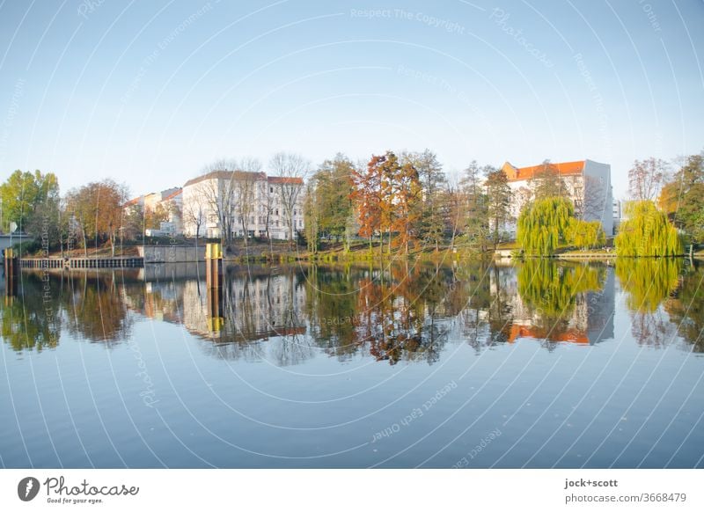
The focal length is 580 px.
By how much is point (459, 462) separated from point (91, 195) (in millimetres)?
57945

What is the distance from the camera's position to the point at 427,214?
155 ft

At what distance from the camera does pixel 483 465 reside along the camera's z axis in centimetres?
568

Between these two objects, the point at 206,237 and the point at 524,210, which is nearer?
the point at 524,210

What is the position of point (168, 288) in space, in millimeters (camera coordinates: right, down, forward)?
(-8882, 1555, 28219)

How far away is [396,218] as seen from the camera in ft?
145

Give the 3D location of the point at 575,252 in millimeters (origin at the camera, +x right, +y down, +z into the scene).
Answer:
(18393, -253, 47875)

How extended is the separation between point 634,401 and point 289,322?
29.6ft

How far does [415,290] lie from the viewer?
22453mm

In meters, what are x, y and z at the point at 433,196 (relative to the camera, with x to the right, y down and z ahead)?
(6.51, -4.75, 46.66)

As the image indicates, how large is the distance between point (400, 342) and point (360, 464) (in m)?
6.11

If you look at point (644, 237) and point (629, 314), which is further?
point (644, 237)

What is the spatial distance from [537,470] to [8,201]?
68464 millimetres

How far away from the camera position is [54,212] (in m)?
57.8

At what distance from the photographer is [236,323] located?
1516cm

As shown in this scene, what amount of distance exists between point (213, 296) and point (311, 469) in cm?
1740

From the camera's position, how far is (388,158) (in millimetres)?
43188

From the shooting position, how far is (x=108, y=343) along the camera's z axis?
12.5m

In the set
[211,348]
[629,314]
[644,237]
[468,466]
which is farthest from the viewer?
[644,237]

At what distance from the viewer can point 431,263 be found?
42.8 m

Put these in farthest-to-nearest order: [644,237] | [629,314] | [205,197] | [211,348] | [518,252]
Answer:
[205,197] > [518,252] > [644,237] > [629,314] > [211,348]

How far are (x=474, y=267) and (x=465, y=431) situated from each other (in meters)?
32.0

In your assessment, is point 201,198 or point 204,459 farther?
point 201,198
